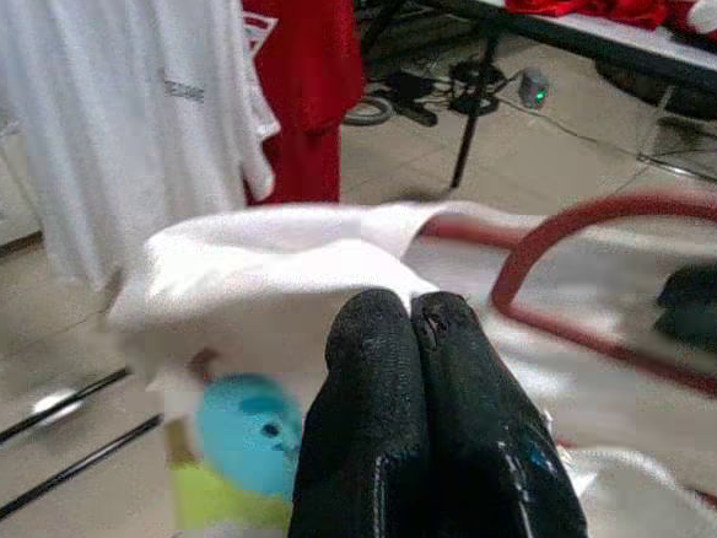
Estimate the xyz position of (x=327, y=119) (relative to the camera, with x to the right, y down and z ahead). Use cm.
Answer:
(-4.3, -20.6, 69.2)

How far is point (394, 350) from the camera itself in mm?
71

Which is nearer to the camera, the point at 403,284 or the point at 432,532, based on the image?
the point at 432,532

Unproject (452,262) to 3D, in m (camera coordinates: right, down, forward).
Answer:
(0.027, -0.002, 0.143)

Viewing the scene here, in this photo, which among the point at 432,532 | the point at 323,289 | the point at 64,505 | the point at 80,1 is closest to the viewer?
the point at 432,532

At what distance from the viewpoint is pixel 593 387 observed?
141mm

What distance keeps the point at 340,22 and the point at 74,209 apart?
43.2 centimetres

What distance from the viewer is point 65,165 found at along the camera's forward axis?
25.10 inches

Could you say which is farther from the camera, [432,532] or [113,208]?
[113,208]

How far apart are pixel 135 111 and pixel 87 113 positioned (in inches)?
2.15

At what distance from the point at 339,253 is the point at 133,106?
0.590 metres

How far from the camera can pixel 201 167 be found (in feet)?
2.118

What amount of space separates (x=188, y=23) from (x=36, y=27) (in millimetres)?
165

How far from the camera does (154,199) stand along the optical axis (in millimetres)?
686

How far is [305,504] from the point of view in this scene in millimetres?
58

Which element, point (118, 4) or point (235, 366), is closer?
point (235, 366)

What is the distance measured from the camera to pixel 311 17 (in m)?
0.616

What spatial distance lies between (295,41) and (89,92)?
0.253 meters

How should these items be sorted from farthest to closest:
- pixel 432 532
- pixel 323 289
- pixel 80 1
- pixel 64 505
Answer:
1. pixel 64 505
2. pixel 80 1
3. pixel 323 289
4. pixel 432 532

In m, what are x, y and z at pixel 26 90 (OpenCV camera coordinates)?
(-0.388, -0.209, 0.585)

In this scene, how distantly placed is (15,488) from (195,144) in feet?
2.252

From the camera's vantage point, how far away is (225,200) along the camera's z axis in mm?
684

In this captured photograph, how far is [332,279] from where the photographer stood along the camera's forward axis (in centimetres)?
10.5
